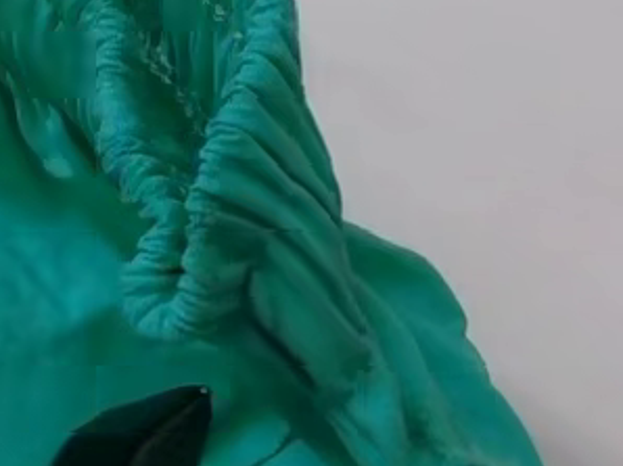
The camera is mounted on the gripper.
The scene depth at the spot at (38, 272) is 12.5 centimetres.
Checking the spot at (38, 111) against the spot at (268, 9), the one with less depth is the spot at (268, 9).
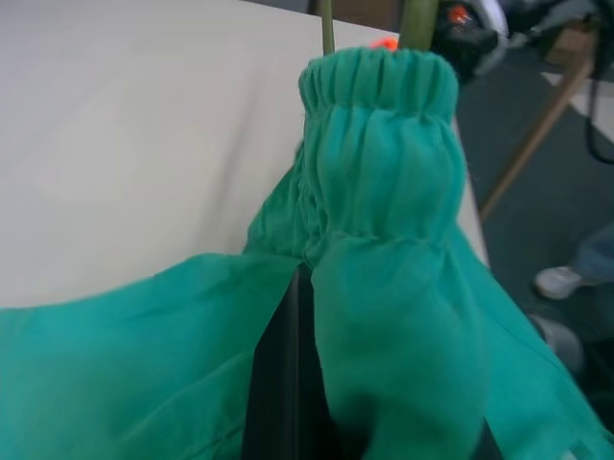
The scene depth at the spot at (11, 347) is 17.1 centimetres.
Checking the spot at (153, 264) against the spot at (11, 161), the one with less depth is the spot at (153, 264).
